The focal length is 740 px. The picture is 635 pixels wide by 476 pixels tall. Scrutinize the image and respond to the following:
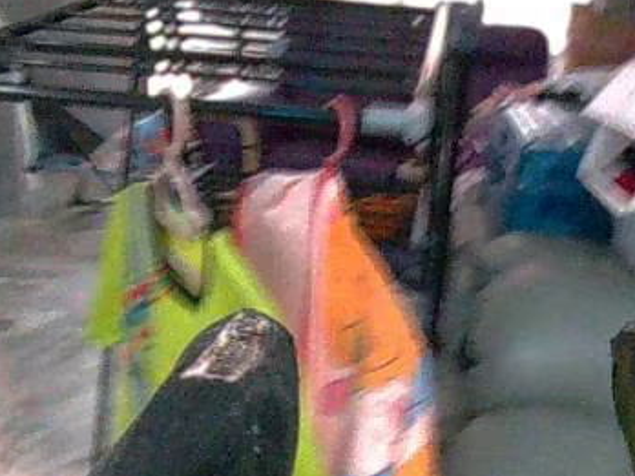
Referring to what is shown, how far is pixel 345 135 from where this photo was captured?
25.56 inches

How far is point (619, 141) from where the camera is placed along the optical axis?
1108 mm

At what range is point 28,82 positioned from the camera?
0.820 metres

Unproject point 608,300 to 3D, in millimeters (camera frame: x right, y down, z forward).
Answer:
(371, 79, 896)

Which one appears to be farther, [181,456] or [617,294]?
[617,294]

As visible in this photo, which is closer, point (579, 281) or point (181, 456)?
point (181, 456)

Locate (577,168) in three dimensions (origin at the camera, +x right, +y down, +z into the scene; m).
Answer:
(0.424, -0.113, 1.166)

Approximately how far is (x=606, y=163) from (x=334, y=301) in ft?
2.079

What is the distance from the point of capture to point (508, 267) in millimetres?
1034

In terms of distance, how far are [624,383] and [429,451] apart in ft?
1.891

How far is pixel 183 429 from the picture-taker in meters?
0.071

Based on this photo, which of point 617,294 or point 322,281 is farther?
point 617,294

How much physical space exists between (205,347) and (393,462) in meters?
0.615

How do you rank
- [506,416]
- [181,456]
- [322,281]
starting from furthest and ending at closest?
[506,416] → [322,281] → [181,456]

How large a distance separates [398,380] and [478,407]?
314 millimetres

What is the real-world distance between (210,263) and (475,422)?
0.408 metres

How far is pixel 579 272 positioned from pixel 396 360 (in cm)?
41.0

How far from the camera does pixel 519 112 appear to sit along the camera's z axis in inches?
52.43

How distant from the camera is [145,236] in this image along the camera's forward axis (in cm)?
77.9

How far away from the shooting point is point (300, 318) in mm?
688

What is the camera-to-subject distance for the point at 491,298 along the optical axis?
983 mm

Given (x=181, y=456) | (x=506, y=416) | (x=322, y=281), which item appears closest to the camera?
(x=181, y=456)

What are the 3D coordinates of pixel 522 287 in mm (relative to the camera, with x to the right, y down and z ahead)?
(274, 66, 952)
